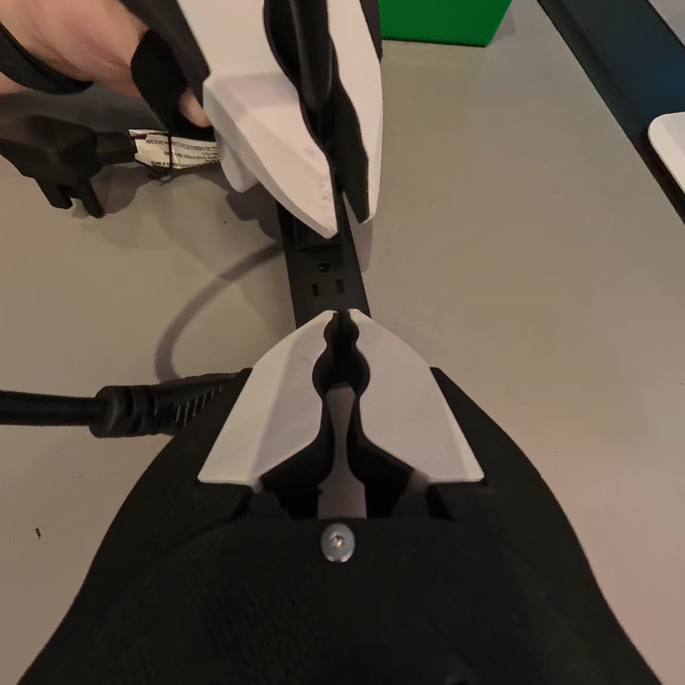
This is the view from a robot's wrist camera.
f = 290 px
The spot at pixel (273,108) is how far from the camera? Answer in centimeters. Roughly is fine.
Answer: 9 cm
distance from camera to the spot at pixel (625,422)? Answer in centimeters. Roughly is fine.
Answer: 16 cm
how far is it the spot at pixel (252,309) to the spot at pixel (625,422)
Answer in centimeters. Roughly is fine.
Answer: 22 cm
